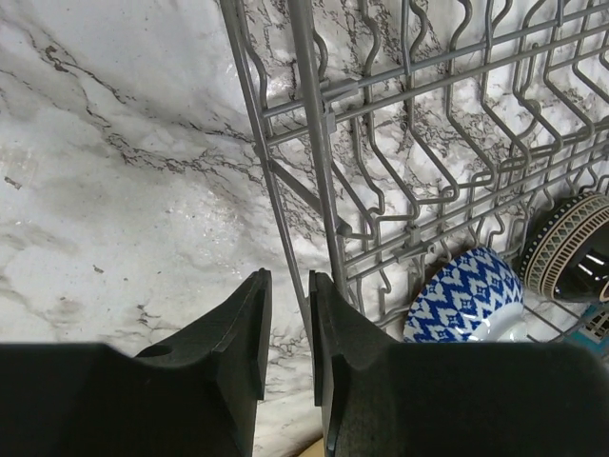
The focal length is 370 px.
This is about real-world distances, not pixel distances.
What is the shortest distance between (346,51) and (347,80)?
0.045 ft

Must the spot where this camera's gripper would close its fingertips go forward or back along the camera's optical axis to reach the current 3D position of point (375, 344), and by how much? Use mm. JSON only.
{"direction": "back", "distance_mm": 72}

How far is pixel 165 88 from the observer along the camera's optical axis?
0.160 m

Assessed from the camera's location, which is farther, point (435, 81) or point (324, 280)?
point (435, 81)

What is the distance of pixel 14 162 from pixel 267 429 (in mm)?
276

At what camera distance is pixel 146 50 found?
0.150 meters

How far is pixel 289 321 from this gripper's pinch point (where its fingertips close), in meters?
0.125

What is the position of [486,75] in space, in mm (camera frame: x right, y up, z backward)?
(115, 101, -237)

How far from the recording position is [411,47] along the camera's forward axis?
204 millimetres

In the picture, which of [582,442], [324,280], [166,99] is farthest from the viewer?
[166,99]

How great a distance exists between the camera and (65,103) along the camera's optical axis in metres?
0.147

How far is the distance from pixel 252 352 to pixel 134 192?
0.106 metres

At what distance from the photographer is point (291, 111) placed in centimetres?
19.1

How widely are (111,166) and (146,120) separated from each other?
0.084 ft

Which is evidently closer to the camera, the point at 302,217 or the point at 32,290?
the point at 32,290

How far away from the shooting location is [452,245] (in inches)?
12.22

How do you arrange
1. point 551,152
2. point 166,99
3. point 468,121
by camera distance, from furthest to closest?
point 551,152, point 468,121, point 166,99

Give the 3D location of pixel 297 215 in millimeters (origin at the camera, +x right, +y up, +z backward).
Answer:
(-6, 10, -224)

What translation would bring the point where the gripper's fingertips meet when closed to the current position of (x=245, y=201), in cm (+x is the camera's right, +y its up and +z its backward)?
(-2.8, 3.6, -5.5)

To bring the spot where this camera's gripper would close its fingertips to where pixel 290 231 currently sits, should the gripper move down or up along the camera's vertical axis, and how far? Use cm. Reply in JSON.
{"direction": "up", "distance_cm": 2.0}

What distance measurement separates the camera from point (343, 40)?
0.185 m

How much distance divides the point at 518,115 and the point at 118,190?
0.269 meters

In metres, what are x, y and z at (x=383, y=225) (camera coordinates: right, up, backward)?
(0.053, 0.006, -0.261)

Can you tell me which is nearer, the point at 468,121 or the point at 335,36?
the point at 335,36

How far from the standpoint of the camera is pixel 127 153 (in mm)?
166

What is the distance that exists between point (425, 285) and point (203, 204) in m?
0.207

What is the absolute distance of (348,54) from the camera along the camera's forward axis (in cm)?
19.0
